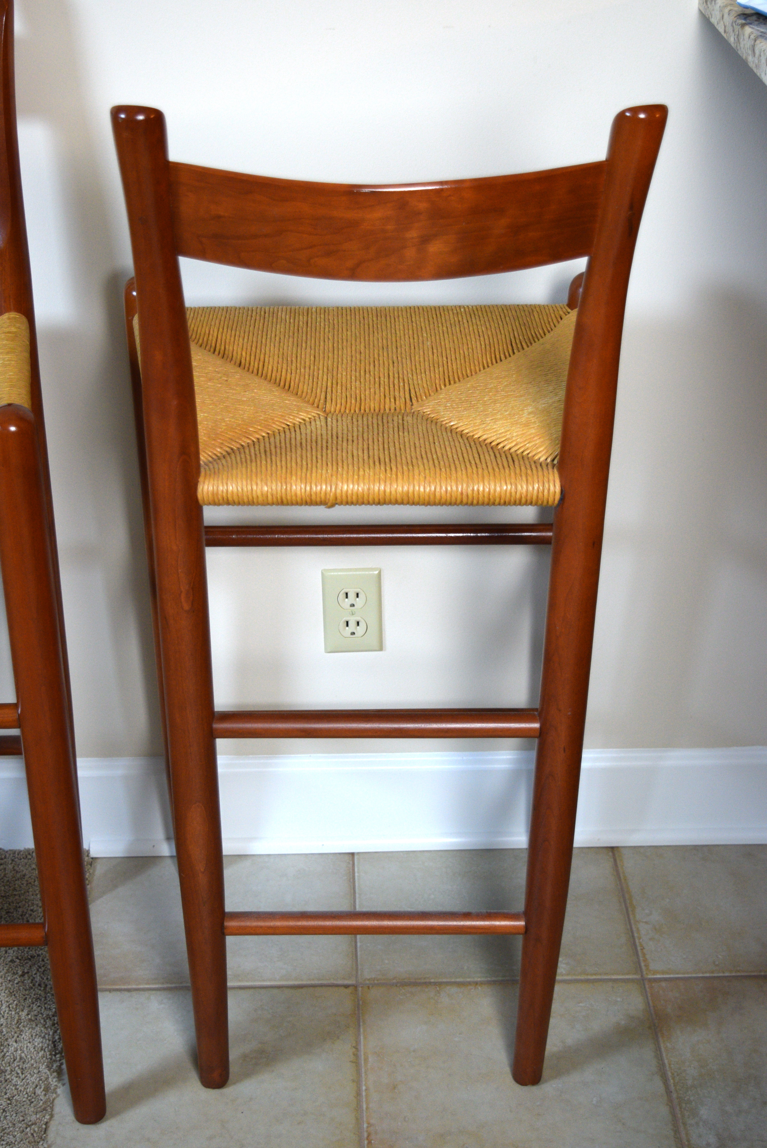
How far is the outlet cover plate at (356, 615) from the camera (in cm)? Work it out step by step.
Endpoints: (352, 568), (352, 651)
Physical span ≈ 9.9 cm
Span in pixels = 651 − 568 = 83 px
Focal length ≈ 1660 px
Depth = focal length × physical span / span in pixels = 1660 × 9.9 / 83 = 198.0 cm
